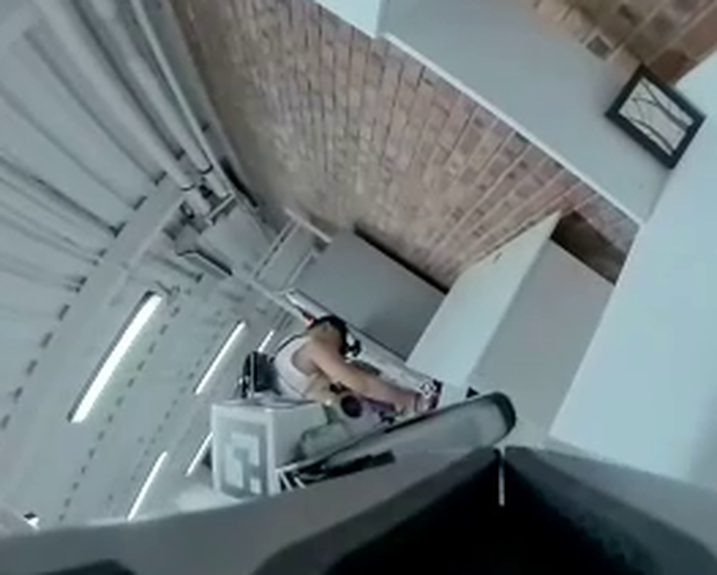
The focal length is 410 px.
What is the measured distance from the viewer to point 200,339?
522.0cm

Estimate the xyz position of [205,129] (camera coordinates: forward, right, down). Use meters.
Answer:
(2.823, -1.085, -1.044)

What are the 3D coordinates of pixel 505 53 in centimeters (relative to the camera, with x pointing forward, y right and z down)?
(56.4, 21.2, -37.5)

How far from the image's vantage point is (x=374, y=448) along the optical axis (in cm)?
22.2

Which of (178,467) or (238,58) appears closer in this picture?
(238,58)

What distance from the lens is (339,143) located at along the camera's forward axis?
1.802 m

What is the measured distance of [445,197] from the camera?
1.608 meters

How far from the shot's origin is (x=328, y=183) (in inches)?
92.94

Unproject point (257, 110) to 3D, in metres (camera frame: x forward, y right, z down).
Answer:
(2.105, -0.553, -0.889)

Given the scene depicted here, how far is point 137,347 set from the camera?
4.481m

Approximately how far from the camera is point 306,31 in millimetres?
1233

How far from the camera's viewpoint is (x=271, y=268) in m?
3.478

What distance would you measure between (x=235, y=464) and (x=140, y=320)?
11.458 ft

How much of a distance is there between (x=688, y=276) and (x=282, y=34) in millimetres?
1449

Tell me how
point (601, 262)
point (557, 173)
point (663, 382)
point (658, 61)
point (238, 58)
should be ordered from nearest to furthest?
1. point (663, 382)
2. point (658, 61)
3. point (557, 173)
4. point (601, 262)
5. point (238, 58)

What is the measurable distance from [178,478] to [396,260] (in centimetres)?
436.6

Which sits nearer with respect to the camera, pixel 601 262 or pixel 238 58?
pixel 601 262

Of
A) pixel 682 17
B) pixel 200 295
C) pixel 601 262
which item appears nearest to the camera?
pixel 682 17

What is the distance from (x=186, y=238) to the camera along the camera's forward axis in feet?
12.436

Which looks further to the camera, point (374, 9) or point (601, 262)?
point (601, 262)

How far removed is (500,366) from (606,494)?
107.0 cm

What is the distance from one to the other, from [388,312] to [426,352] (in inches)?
32.46

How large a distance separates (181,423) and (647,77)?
5852mm
